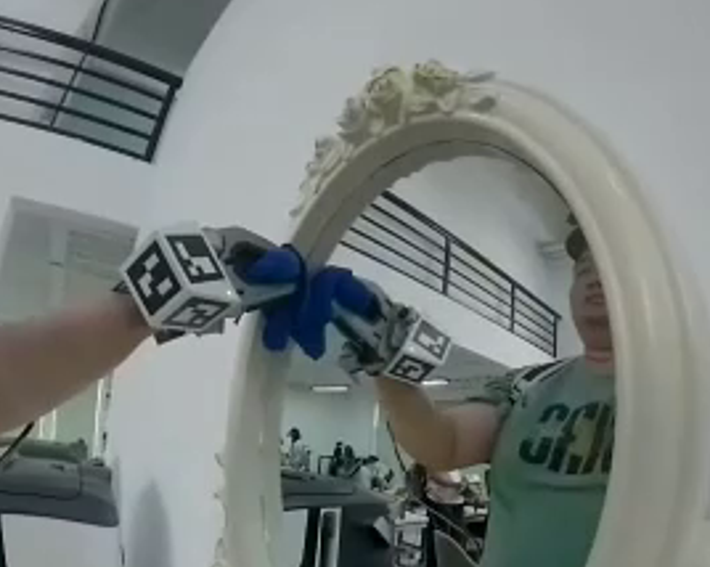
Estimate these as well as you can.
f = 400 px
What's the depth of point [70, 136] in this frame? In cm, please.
It's 246.0 cm away.
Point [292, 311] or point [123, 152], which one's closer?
Point [292, 311] is nearer.
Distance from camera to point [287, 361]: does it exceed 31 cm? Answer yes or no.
yes
